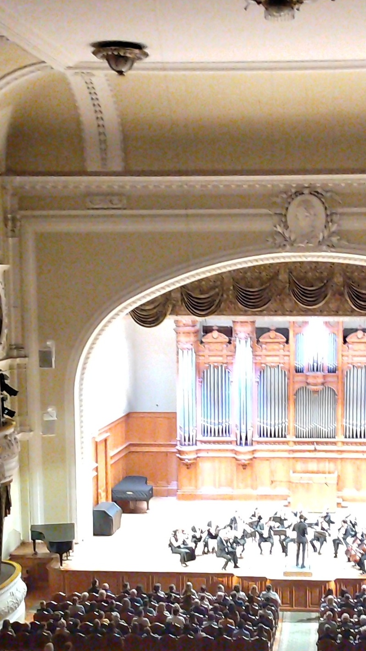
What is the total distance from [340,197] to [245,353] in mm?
5855

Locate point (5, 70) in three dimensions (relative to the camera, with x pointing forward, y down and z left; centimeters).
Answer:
(1267, -291, 202)

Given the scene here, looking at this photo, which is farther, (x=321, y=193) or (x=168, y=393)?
(x=168, y=393)

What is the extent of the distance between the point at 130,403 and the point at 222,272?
604cm

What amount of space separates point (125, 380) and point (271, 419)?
3135mm

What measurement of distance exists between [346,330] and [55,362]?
6653mm

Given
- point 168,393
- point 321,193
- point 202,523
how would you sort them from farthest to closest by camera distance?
point 168,393 > point 202,523 > point 321,193

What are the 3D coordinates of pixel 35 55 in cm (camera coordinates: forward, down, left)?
(1191, -290, 158)

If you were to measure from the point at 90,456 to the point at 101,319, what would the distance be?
231 cm

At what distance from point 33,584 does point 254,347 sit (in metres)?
7.07

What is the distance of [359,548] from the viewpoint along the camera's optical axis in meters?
15.1

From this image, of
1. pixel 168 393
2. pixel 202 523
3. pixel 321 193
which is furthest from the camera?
pixel 168 393

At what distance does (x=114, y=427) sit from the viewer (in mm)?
20372

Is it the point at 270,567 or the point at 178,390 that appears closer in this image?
the point at 270,567

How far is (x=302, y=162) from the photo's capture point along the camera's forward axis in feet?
48.0

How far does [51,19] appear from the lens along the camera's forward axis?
9983 mm

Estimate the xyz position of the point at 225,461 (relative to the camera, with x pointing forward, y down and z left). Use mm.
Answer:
(20198, 2595, -817)

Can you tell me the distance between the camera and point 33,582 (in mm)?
14735

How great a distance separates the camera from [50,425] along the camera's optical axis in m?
15.6

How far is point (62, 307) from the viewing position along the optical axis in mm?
15486

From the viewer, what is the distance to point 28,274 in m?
15.4

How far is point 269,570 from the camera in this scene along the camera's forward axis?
1532cm

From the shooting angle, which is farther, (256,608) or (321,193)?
(321,193)
